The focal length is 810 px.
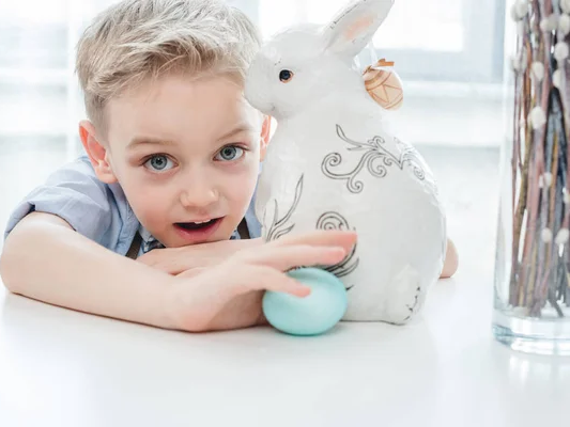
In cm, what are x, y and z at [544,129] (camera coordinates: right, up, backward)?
(18, 6, -57)

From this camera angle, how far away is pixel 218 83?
33.9 inches

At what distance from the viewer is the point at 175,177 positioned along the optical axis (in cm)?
87

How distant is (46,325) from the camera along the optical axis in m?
0.70

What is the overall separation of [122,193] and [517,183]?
0.63 m

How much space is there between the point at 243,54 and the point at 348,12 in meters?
0.26

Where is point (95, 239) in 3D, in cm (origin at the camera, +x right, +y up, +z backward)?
(-24, -3, -102)

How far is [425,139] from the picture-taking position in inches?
79.5

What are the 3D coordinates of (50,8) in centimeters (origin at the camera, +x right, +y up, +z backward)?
(-57, 50, -198)

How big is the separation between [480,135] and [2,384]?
1675mm

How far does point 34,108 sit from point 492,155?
3.76ft

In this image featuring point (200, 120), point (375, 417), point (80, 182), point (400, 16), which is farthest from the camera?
point (400, 16)

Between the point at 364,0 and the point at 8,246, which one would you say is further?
the point at 8,246

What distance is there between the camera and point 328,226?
67 centimetres

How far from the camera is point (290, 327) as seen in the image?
2.14 ft

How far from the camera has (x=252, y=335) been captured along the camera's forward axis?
0.66 metres

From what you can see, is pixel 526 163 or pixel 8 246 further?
pixel 8 246

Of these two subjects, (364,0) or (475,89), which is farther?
(475,89)

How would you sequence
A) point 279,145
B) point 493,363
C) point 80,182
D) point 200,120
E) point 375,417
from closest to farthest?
point 375,417, point 493,363, point 279,145, point 200,120, point 80,182

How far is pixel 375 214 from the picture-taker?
0.66 m

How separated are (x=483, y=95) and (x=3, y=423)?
5.69ft

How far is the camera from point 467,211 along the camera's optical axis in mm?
2049

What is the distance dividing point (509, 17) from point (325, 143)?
18cm
